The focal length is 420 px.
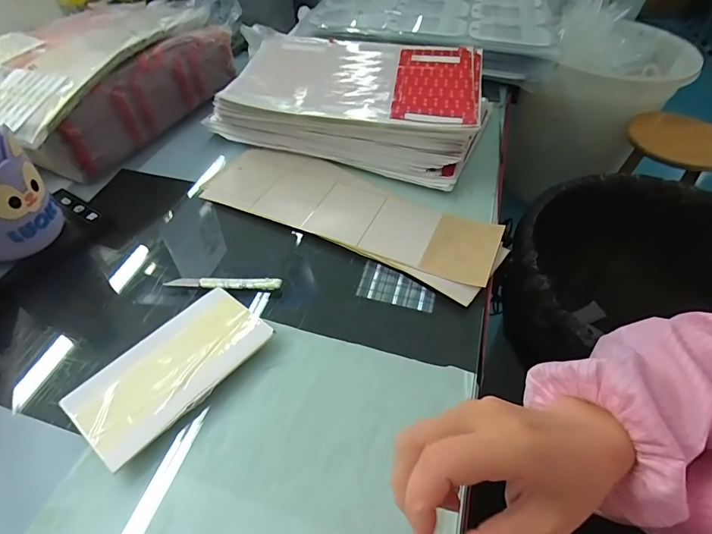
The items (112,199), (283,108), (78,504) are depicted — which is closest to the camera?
(78,504)

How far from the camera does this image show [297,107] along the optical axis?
486 millimetres

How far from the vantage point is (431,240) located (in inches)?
17.42

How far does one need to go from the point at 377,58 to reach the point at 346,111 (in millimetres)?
164

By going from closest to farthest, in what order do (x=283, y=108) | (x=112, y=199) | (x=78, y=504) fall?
(x=78, y=504) < (x=283, y=108) < (x=112, y=199)

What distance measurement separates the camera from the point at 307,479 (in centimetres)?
29.7

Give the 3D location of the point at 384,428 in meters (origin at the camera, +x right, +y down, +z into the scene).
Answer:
(0.022, 0.122, 0.319)

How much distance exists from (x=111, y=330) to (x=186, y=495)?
33.4 cm

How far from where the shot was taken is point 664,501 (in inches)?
8.88

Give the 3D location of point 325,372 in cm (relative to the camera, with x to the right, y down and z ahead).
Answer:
(-2.5, 8.8, 35.2)

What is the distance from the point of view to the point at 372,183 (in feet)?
1.677

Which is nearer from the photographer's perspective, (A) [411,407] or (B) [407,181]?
(A) [411,407]

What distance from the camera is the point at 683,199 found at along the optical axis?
2.855 feet

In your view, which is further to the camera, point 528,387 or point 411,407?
point 411,407

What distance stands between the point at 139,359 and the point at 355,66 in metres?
0.467

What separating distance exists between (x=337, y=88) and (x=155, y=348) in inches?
15.15

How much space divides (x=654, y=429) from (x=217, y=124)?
552mm

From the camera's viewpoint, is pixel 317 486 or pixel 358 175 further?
pixel 358 175

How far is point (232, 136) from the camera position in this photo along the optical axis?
1.841 ft

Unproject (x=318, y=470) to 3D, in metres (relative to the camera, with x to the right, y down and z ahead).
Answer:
(-0.027, 0.144, 0.300)

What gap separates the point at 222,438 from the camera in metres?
0.317

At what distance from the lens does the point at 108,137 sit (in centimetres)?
53.0

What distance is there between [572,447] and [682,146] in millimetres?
1435
